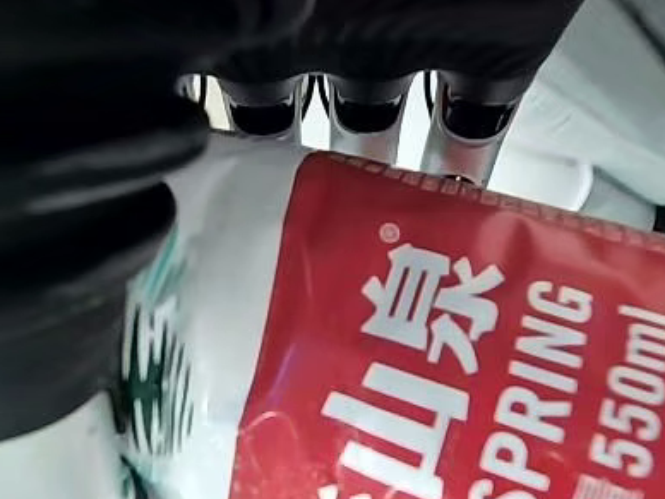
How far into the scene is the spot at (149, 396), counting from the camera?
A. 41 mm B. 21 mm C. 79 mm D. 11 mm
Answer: C
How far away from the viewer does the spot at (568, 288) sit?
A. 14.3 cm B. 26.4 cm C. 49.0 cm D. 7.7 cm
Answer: D
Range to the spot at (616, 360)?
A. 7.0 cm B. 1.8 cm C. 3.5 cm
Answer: A
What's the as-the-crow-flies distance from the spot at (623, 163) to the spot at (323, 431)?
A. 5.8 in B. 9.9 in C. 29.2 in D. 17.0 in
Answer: D
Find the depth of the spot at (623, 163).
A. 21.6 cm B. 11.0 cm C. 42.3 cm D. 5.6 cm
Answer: C
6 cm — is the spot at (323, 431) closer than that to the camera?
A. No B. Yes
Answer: A
